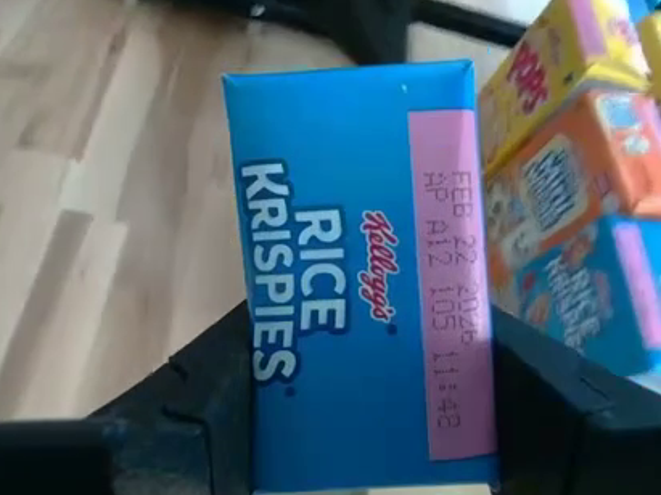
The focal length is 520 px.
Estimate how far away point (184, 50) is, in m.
0.429
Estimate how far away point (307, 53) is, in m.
0.461
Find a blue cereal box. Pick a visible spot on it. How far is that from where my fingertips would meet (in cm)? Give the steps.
Where the fingertips would meet: at (366, 317), depth ≈ 10.9 cm
Blue cereal box: at (356, 142), depth ≈ 8.5 cm
Ahead = object depth - fingertip depth = 8.5 - 10.9 = -2.4 cm
Right of the fingertips ≈ -0.4 cm
Down from the fingertips ≈ -3.3 cm
Distance = sqrt(ahead^2 + right^2 + down^2) = sqrt((-2.4)^2 + (-0.4)^2 + (-3.3)^2) = 4.1 cm
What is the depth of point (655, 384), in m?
0.218
